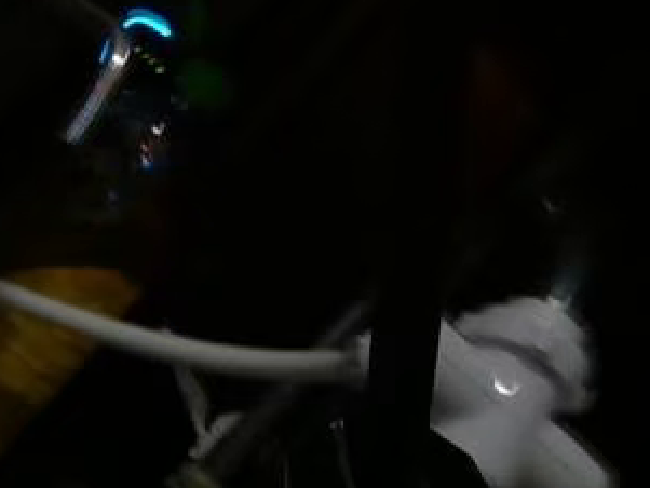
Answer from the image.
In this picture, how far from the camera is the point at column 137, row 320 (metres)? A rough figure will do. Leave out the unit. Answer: 0.43
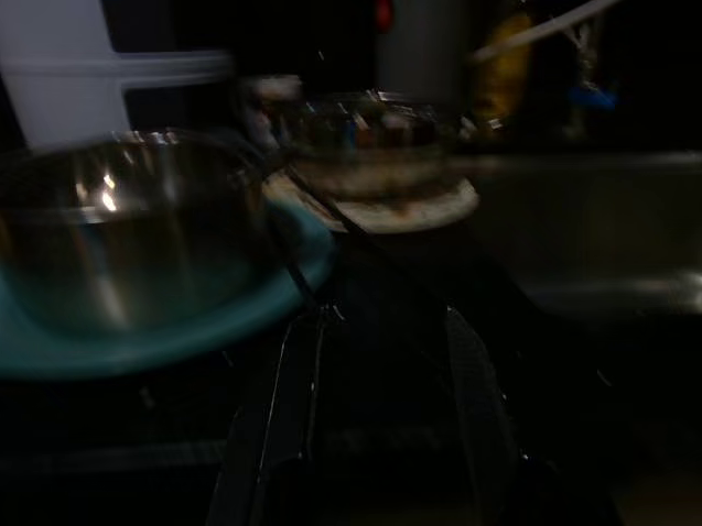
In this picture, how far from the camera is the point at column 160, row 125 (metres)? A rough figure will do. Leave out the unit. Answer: 0.47
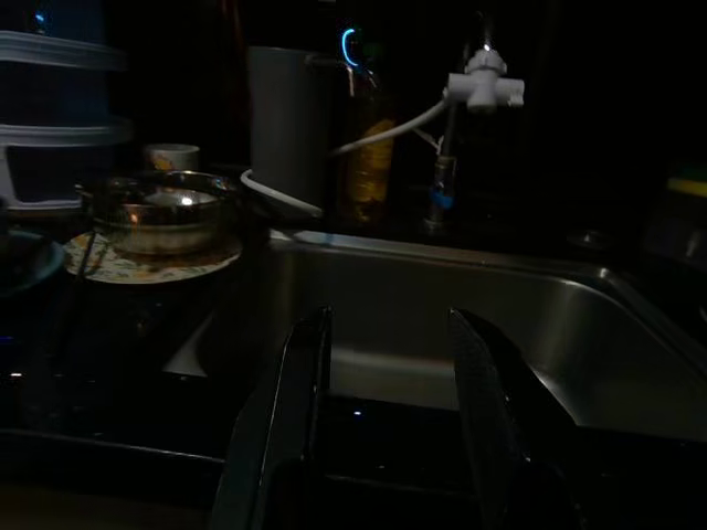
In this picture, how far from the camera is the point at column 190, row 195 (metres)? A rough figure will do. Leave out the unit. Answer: 0.53
